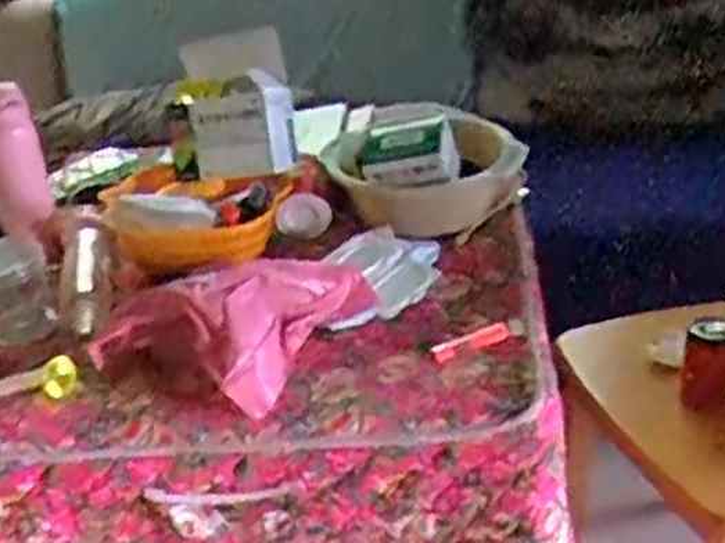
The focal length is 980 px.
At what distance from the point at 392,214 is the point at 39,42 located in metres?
1.22

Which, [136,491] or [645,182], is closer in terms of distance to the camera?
[136,491]

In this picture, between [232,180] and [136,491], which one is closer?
[136,491]

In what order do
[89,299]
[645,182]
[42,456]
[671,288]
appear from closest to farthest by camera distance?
1. [42,456]
2. [89,299]
3. [645,182]
4. [671,288]

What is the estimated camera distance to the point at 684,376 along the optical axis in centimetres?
113.0

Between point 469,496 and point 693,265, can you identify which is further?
point 693,265

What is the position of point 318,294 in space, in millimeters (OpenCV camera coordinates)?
(-44, 23, 973)

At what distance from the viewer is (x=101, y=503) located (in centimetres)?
95.9

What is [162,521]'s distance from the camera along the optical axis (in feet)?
3.18

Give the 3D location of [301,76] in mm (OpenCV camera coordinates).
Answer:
(-124, -397, 2000)

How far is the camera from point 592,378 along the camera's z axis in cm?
121.2

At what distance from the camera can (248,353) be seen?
0.90m

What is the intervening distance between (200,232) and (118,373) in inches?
6.57

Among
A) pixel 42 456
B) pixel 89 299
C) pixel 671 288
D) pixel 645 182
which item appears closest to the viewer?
pixel 42 456

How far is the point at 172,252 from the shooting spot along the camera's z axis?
103.5 cm

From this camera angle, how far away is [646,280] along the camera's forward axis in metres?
1.48

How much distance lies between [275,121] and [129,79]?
1018 mm

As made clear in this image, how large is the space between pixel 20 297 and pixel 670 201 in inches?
31.54

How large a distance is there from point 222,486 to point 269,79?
0.46 metres

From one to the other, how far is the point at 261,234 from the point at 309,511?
306 mm

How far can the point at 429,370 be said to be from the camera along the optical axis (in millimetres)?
928

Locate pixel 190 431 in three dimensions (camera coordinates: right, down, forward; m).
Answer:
(-0.160, 0.149, 0.912)

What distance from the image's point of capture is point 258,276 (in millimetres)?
946
